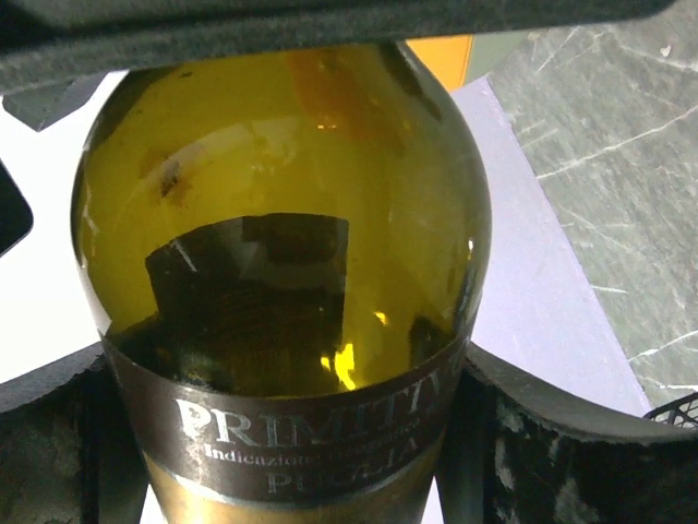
Query: How far is the spot at pixel (634, 481) to the spot at pixel (368, 377)?
[A] 0.133 m
[B] 0.067 m
[C] 0.017 m
[D] 0.033 m
Result: D
Query: How far is the spot at pixel (58, 290) to the spot at pixel (638, 404)?
[A] 0.705 m
[B] 1.091 m
Result: A
Query: How far is the spot at pixel (486, 338) to the spot at pixel (530, 206)?
[A] 0.110 m
[B] 0.179 m
Result: B
Query: Find the depth of the spot at pixel (634, 481).
[A] 0.053 m
[B] 0.018 m
[C] 0.093 m
[D] 0.031 m
Result: A
